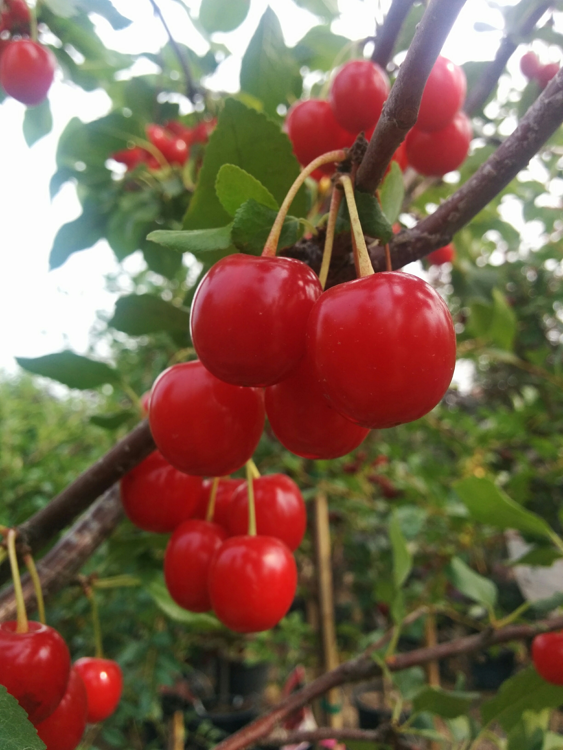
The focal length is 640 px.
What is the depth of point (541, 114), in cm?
9.6
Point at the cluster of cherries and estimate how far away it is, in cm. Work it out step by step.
Pixel: (366, 109)
Edges: (287, 117), (468, 118)
Span in pixels = sqrt((468 - 287)^2 + (118 - 117)^2) = 181 px
Real span ≈ 4.6 cm
Distance from the camera = focal length * real span / span in pixels = 640 * 4.6 / 181 = 16.3 cm
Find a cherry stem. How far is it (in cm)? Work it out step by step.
Pixel: (292, 195)
Edges: (262, 254), (338, 148)
Span in pixels = sqrt((338 - 262)^2 + (254 - 148)^2) = 130 px
Real span ≈ 2.0 cm
Distance from the camera = focal length * real span / span in pixels = 640 * 2.0 / 130 = 9.8 cm
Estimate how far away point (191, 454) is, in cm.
11.3
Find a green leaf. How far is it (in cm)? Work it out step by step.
Pixel: (247, 154)
Edges: (190, 228), (275, 124)
Span in pixels = sqrt((275 - 190)^2 + (228 - 124)^2) = 134 px
Real span ≈ 2.6 cm
Distance from the camera = focal length * real span / span in pixels = 640 * 2.6 / 134 = 12.4 cm
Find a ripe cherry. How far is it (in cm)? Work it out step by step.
Pixel: (383, 348)
Edges: (369, 276), (396, 423)
Span in pixels = sqrt((396 - 369)^2 + (423 - 276)^2) = 149 px
Real span ≈ 2.0 cm
Distance from the camera = focal length * real span / span in pixels = 640 * 2.0 / 149 = 8.6 cm
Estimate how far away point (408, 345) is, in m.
0.085
